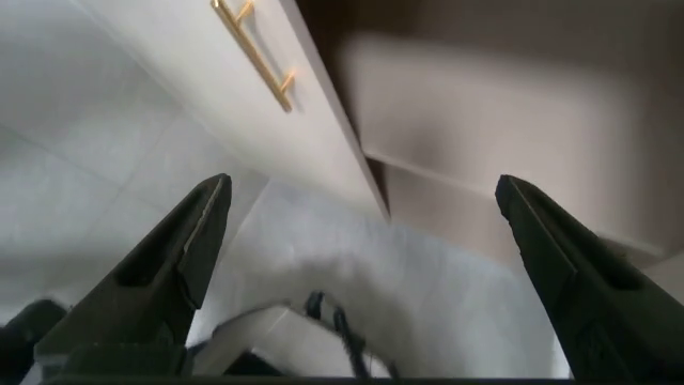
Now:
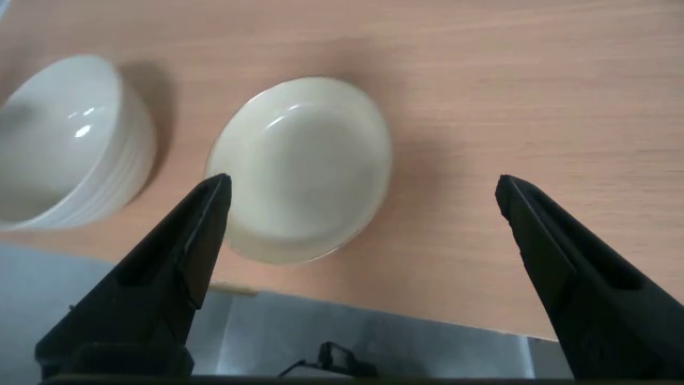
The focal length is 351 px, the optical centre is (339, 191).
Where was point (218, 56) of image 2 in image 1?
out of view
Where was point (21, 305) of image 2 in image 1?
[47, 107]
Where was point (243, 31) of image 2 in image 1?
out of view
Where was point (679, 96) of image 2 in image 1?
out of view
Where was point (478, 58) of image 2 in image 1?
out of view
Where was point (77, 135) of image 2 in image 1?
out of view
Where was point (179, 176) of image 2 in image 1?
out of view
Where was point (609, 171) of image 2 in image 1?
out of view
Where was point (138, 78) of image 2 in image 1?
out of view
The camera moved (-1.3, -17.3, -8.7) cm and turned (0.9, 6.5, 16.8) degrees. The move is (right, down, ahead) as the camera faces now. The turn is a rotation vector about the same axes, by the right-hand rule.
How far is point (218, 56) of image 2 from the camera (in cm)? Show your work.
Same point in image 1: out of view, so can't triangulate
Depth by eye ≈ 37.1 cm
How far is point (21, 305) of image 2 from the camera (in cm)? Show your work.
Same point in image 1: (47, 107)
Lens distortion: small
Corrected for the turn = (47, 107) rotated by (-0.9, -6.5, -16.8) degrees = (-40, 207)
Shift in y = 207 - 305 = -98 px
Pixels from centre = 207 - 191 = 16 px
Depth = (focal length * move down - pixels from centre * move ahead) / shift = (351 * (-17.3) - 16 * (-8.7)) / (-98) = (-6072.3 - (-139.2)) / (-98) = -5933.1 / (-98) = 60.5 cm
